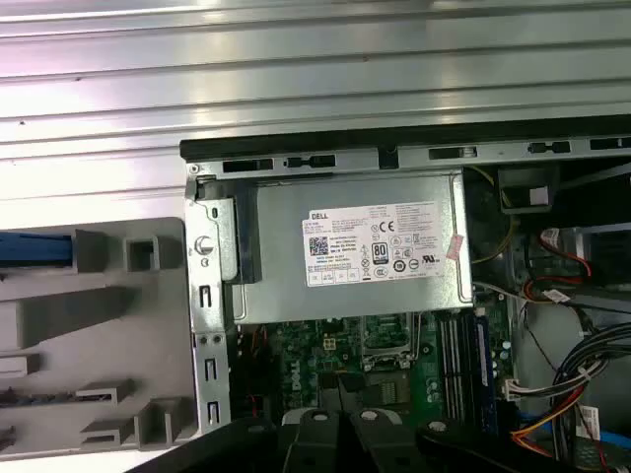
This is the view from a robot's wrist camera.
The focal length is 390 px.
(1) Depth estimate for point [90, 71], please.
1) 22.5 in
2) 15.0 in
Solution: 2
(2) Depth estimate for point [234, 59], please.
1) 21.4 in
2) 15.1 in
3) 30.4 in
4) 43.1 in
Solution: 2
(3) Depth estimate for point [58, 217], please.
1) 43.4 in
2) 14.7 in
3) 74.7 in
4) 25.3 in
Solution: 2
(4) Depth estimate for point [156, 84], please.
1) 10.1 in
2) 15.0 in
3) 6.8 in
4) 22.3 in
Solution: 2
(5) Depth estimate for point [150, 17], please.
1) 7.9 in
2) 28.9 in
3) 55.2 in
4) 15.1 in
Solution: 4
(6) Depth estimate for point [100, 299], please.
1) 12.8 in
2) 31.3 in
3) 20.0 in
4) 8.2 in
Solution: 1
